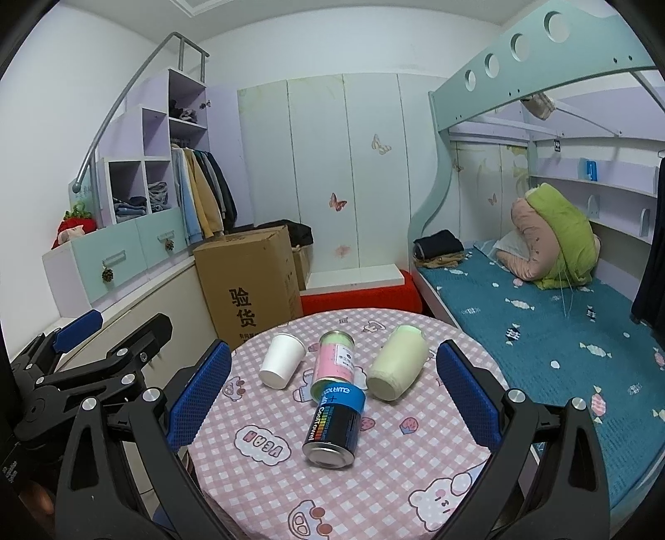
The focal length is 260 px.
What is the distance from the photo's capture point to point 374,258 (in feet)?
6.23

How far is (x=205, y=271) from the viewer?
1182mm

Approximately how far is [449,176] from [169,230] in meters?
1.83

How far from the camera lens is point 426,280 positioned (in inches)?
59.98

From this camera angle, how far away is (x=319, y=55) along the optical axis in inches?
55.06

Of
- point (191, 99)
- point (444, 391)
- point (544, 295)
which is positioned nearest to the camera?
point (444, 391)

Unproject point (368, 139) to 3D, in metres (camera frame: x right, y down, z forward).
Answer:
(0.260, -0.913, 1.613)

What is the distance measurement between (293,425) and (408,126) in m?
1.86

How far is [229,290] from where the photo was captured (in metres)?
1.22

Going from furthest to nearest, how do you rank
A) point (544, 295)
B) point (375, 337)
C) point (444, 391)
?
point (544, 295) → point (375, 337) → point (444, 391)

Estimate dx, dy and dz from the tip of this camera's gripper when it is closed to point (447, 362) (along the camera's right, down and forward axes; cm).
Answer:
(5.0, 0.4, -2.9)

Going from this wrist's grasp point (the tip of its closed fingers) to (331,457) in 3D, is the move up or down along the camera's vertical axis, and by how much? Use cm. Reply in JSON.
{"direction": "down", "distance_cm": 18.6}

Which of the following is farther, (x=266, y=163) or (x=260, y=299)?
(x=266, y=163)

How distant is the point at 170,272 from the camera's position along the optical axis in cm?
104.0

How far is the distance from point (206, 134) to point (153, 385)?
5.388ft

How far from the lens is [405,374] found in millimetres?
352

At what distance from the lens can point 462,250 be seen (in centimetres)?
155.6

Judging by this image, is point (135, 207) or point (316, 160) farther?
point (316, 160)

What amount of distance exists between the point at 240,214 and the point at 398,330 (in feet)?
5.18

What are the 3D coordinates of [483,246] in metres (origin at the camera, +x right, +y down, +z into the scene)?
(1.181, -0.186, 1.737)

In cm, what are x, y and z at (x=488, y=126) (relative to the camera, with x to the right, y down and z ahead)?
(119.7, -110.2, 145.7)

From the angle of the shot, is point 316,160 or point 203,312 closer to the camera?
point 203,312

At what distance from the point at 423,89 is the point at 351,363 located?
192.4 cm

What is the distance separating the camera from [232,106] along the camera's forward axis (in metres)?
1.47

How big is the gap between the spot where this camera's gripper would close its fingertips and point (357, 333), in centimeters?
45.6

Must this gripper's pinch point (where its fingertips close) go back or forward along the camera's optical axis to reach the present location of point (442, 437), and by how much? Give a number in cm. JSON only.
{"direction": "forward", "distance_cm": 14.8}

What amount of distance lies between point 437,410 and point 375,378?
0.12 meters
